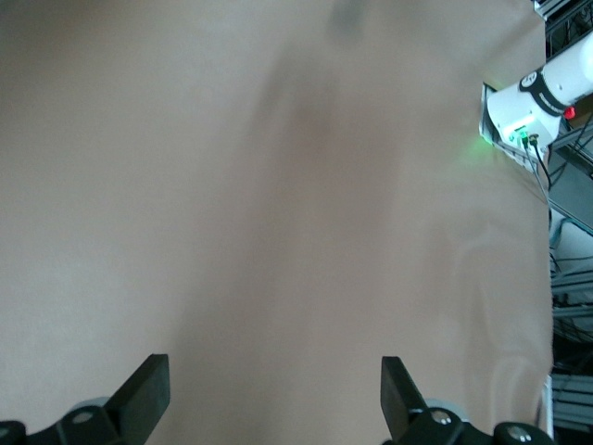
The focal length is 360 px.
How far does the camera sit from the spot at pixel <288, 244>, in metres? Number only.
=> 0.605
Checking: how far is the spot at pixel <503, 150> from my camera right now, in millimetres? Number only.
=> 972
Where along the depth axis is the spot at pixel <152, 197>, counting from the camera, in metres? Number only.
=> 0.530
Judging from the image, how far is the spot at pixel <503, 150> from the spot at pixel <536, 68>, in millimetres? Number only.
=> 486
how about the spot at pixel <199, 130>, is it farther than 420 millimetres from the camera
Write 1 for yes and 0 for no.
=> 1
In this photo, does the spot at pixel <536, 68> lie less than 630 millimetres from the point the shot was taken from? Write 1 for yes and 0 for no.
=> 0
